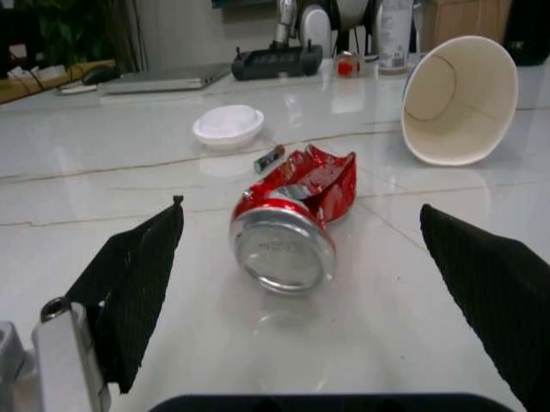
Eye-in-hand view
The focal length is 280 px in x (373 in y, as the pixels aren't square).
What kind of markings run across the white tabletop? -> The tabletop has thin brownish, marble-like veins running across it.
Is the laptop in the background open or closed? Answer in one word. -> Closed
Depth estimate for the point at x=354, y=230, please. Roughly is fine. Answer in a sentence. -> The depth is 0.21 m.
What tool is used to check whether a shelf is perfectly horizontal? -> A spirit level
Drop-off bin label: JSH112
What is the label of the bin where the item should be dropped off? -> The drop-off bin label is JSH112.
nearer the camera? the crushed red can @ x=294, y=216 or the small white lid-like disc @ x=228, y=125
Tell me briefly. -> Looks like the crushed red can.
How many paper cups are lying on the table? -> There is one paper cup on the table.
